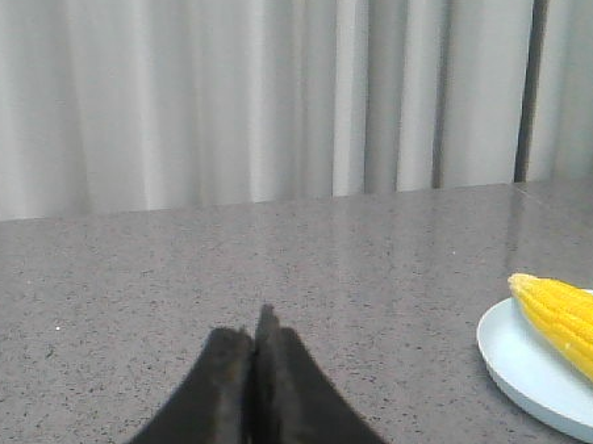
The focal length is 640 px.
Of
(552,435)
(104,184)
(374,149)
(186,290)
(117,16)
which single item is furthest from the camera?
(374,149)

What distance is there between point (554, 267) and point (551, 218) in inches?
5.30

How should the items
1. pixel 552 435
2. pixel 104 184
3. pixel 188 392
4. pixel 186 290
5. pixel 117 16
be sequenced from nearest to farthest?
pixel 188 392, pixel 552 435, pixel 186 290, pixel 117 16, pixel 104 184

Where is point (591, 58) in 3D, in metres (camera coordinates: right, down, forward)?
(0.373, -0.208, 0.854)

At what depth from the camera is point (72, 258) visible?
651 mm

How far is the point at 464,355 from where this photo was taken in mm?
480

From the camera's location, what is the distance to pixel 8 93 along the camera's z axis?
701 millimetres

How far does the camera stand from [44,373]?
457mm

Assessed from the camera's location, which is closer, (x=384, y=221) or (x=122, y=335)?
(x=122, y=335)

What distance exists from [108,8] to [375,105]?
13.36 inches

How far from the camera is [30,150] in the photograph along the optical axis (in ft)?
2.41

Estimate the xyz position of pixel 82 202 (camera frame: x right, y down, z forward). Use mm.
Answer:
(-267, -24, 791)

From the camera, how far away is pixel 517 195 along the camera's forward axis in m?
0.82

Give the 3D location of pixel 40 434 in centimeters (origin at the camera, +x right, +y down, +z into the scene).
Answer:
(-16.0, 13.2, 39.4)

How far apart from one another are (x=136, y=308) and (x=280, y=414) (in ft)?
1.58

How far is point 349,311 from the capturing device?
0.54m

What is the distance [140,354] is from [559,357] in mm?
303

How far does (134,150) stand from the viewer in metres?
0.77

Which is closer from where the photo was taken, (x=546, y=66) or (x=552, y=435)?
(x=552, y=435)

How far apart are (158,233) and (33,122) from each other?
0.20 meters

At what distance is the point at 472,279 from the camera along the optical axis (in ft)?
1.97

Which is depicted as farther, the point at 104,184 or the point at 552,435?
the point at 104,184

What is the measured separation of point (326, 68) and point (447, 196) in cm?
21.8
